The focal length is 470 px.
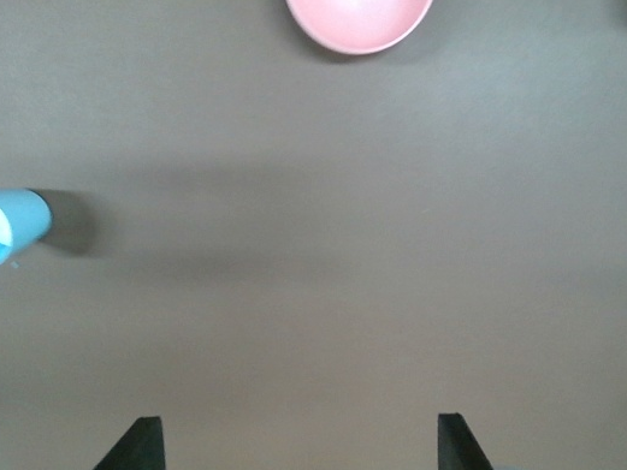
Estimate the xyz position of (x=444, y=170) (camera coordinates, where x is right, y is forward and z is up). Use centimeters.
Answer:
(14.1, 49.5, 6.9)

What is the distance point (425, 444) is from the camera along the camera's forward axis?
58.2 centimetres

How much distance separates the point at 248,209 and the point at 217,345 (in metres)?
0.175

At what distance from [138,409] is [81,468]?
5.21 inches

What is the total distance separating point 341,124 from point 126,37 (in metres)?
0.235

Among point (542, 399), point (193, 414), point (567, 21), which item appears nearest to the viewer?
point (567, 21)

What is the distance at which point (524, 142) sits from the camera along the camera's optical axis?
0.482 meters

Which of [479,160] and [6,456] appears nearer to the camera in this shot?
[479,160]

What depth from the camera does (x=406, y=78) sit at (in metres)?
0.476

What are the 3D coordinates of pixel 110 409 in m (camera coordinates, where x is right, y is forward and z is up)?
(-0.262, 0.602, -0.226)

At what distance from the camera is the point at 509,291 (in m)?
0.523

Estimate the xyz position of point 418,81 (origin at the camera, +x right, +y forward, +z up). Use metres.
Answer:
(0.107, 0.476, 0.157)

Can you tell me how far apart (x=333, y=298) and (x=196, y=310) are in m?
0.164

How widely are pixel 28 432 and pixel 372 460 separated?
457mm

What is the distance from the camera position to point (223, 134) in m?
0.504

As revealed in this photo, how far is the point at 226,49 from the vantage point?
0.482 metres

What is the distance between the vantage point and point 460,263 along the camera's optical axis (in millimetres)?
520

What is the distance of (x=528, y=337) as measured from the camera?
0.536m

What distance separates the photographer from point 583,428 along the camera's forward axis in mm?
561

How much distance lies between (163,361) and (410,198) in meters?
0.359

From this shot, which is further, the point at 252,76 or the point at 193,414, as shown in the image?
the point at 193,414

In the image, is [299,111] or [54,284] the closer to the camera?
[299,111]

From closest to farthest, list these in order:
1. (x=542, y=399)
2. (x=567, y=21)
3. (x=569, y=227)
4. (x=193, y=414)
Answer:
(x=567, y=21)
(x=569, y=227)
(x=542, y=399)
(x=193, y=414)
